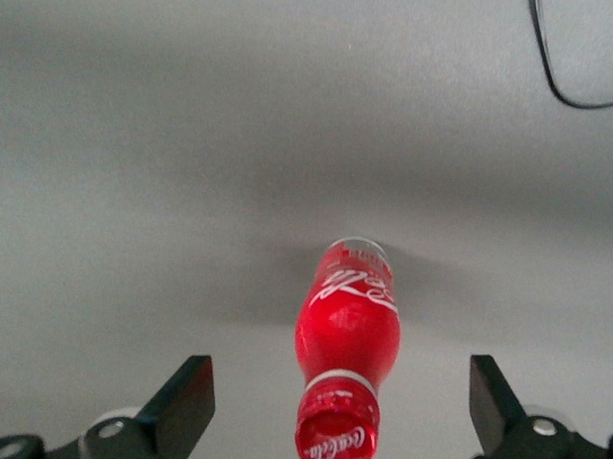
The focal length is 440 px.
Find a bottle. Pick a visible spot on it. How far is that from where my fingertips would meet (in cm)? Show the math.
Where the fingertips would meet: at (336, 363), depth: about 15.5 cm
Bottle: at (347, 326), depth: about 18.7 cm
Forward = object depth - fingertip depth = 18.7 - 15.5 = 3.2 cm
Right of the fingertips: about 0.3 cm
Down from the fingertips: about -0.5 cm
Straight-line distance = sqrt(forward^2 + right^2 + down^2) = sqrt(3.2^2 + 0.3^2 + (-0.5)^2) = 3.3 cm
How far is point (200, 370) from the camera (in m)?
0.132
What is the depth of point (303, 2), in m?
0.290
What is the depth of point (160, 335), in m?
0.327
